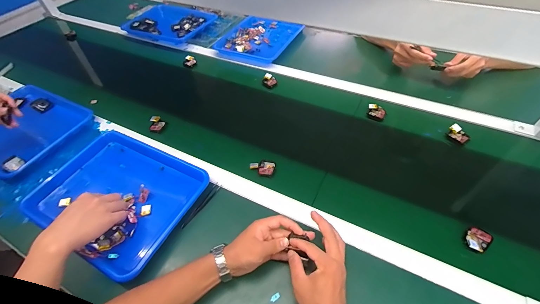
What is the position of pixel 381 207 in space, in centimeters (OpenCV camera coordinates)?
(23.3, 11.6, 55.6)

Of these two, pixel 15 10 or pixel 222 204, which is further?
pixel 15 10

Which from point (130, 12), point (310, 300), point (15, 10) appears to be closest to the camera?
point (310, 300)

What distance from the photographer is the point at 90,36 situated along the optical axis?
122.1 centimetres

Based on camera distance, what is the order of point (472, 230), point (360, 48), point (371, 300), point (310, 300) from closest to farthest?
point (310, 300)
point (371, 300)
point (472, 230)
point (360, 48)

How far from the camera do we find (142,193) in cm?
55.6

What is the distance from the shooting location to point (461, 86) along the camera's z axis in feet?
2.678

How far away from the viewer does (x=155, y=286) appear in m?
0.403

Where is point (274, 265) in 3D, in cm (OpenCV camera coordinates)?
(0.8, 20.1, 47.1)

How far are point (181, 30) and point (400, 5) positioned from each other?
0.978 meters

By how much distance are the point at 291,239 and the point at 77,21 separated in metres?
1.441

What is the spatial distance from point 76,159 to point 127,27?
66.6 cm

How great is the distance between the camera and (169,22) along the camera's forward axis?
107.1 cm

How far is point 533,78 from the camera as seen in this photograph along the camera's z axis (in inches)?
30.17

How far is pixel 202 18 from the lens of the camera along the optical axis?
3.513 ft

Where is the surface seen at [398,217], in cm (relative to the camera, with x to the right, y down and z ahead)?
(26.1, 13.3, 54.2)

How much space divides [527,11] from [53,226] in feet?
2.016

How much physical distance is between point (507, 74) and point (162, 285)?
105.8 cm

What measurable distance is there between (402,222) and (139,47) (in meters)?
1.082

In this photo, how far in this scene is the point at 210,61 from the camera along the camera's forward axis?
91.1 cm

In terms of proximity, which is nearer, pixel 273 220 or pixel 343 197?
pixel 273 220

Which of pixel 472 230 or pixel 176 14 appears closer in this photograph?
pixel 472 230

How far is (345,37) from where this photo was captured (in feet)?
3.175
